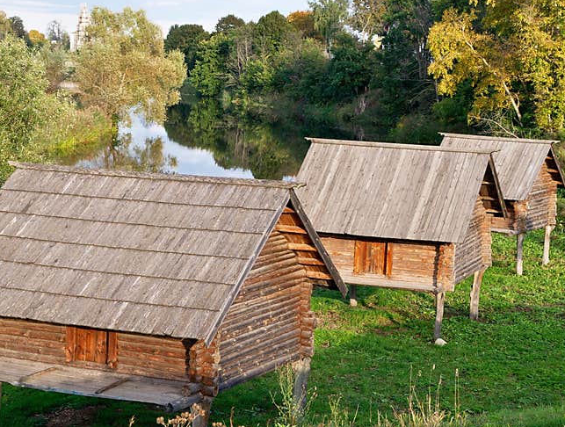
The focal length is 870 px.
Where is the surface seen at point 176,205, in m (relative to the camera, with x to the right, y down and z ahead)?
(-1.58, -0.12, 12.96)

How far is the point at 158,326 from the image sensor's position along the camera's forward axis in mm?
11446

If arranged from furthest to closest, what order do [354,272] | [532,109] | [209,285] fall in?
[532,109], [354,272], [209,285]

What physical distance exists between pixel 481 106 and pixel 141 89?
21.0 m

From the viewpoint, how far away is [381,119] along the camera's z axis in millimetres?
66752

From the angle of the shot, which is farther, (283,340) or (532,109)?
(532,109)

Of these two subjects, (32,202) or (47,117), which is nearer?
(32,202)

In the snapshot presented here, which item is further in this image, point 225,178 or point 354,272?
point 354,272

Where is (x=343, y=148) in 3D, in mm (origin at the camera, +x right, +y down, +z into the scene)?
(1493, -1590, 21634)

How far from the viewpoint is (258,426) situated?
14.1 meters

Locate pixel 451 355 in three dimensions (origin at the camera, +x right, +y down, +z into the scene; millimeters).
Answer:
(3661, 3080, 18944)

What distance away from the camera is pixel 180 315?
11.5 metres

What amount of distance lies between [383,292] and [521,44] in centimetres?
2232

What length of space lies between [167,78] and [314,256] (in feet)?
145

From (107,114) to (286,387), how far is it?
1703 inches

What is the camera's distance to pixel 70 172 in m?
14.0

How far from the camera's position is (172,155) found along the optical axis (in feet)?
188

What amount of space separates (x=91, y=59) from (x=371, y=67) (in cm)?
2673

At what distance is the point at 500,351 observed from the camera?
19.0 metres

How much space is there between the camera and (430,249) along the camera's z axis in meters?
19.9

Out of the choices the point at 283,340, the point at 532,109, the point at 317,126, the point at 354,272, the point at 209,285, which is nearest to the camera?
the point at 209,285

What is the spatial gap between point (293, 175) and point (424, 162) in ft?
90.8

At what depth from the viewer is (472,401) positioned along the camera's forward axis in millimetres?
15735
